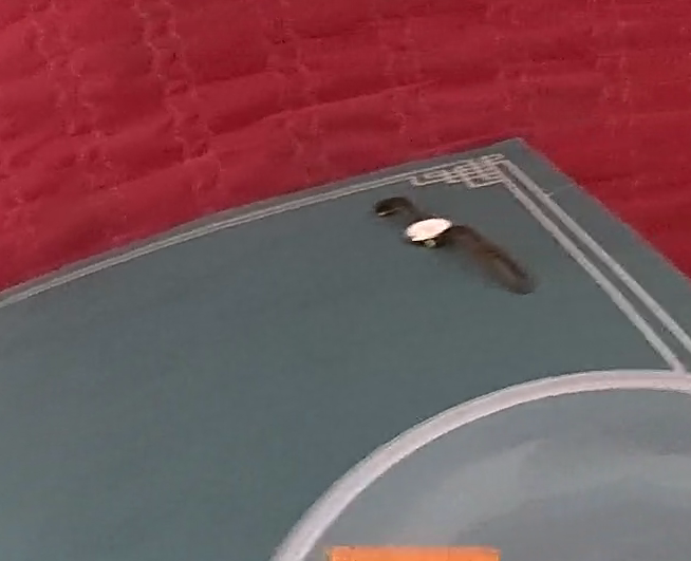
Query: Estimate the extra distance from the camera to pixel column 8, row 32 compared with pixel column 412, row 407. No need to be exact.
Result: Roughly 24 cm.
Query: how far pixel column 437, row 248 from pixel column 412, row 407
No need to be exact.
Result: Roughly 16 cm.
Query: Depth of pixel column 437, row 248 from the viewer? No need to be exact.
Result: Roughly 43 cm.
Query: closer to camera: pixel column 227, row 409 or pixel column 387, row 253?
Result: Pixel column 227, row 409.
